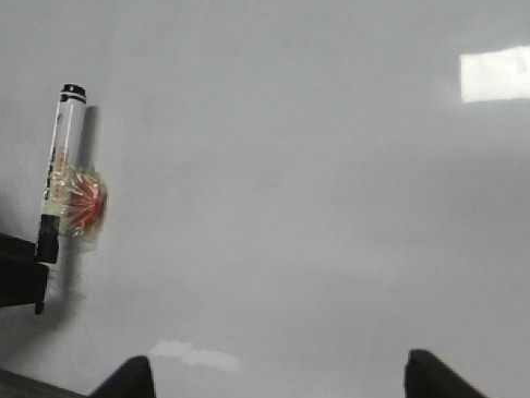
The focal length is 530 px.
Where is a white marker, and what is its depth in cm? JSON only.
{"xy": [73, 96], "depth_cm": 32.8}
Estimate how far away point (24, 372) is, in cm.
34.7
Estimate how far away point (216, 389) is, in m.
0.283
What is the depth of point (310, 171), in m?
0.272
